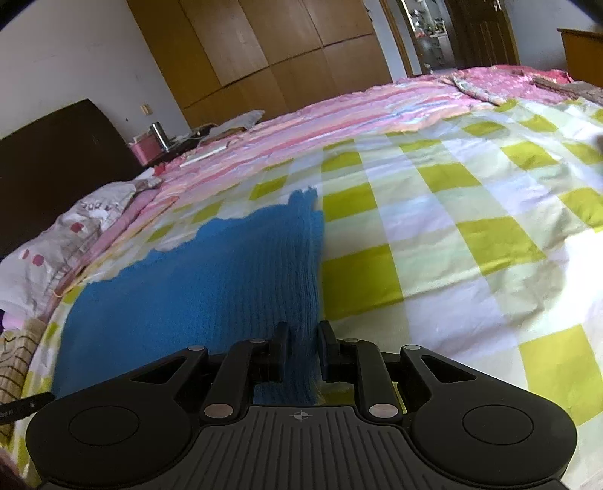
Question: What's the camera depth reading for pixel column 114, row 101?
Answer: 50 inches

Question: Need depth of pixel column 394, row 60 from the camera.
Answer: 69 inches

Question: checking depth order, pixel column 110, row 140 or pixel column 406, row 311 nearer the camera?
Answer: pixel column 406, row 311

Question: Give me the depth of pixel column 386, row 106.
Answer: 23 inches

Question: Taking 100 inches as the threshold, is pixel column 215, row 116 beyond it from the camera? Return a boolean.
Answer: false

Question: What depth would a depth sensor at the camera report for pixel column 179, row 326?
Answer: 7 inches

